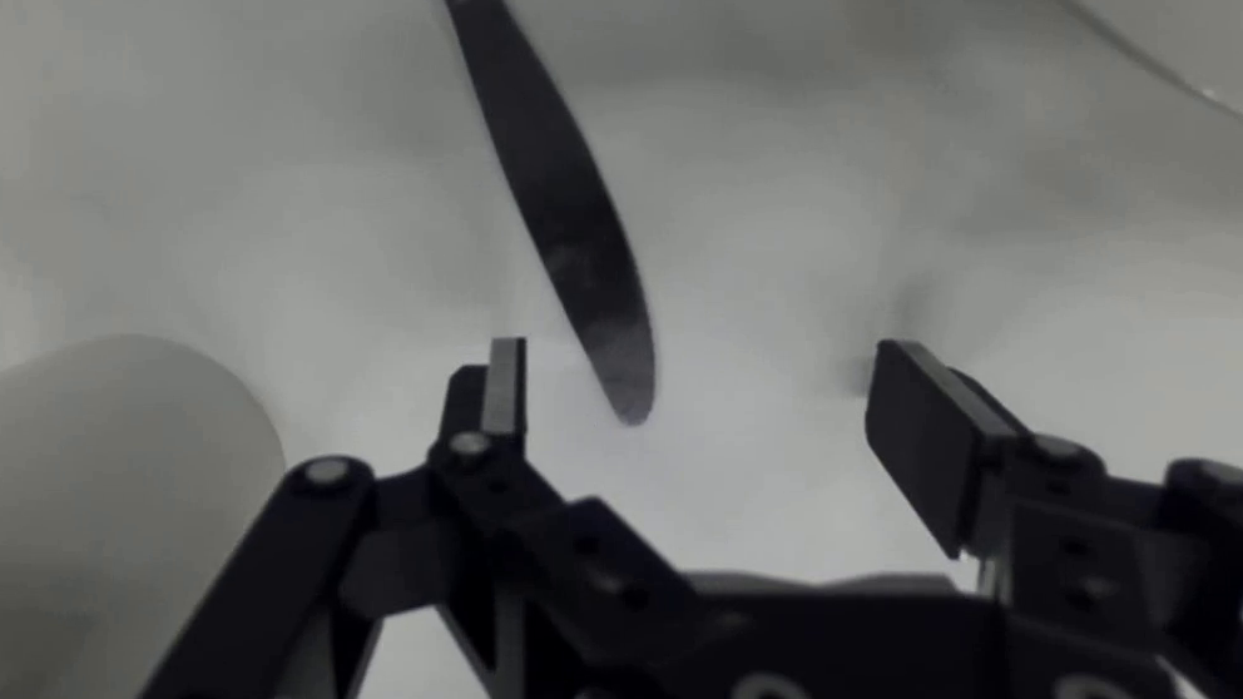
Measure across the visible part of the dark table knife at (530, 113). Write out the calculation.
Physical span ~ 1.5 cm
Edges: (489, 132), (562, 100)
Span in the image = sqrt((562 - 489)**2 + (132 - 100)**2) = 80 px
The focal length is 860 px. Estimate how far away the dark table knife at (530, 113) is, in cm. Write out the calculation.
Depth = focal length * physical span / span in the image = 860 * 1.5 / 80 = 16.1 cm
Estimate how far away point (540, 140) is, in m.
0.161
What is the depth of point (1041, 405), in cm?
16.7
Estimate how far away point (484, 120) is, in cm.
16.2
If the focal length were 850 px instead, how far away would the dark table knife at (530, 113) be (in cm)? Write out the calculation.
Depth = focal length * physical span / span in the image = 850 * 1.5 / 80 = 15.9 cm
